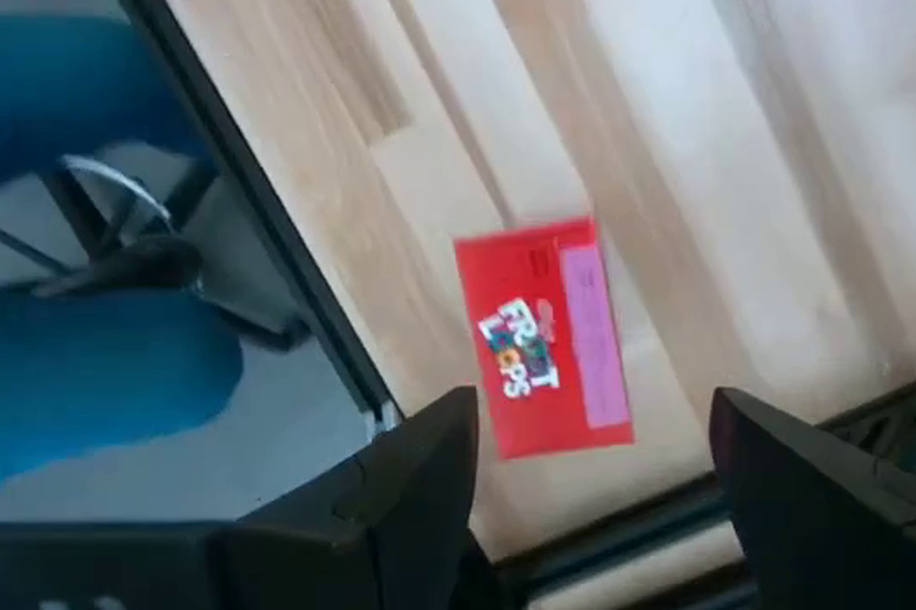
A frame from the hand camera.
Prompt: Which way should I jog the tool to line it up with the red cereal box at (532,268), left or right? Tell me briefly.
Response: Left, that's it.

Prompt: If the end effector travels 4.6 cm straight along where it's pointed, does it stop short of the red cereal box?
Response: Yes

